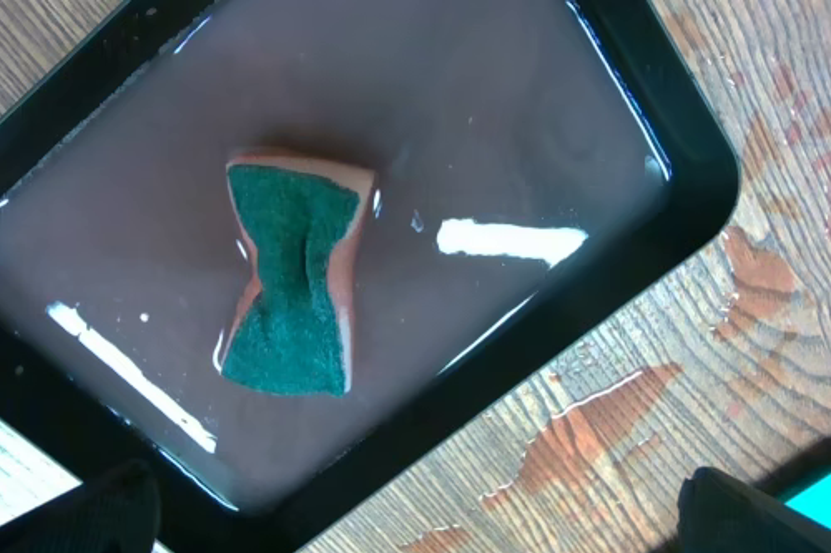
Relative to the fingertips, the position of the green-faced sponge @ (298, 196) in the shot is higher.
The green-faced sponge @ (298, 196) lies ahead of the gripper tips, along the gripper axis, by 124 millimeters.
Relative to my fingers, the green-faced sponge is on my left.
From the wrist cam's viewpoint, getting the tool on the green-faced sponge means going up.
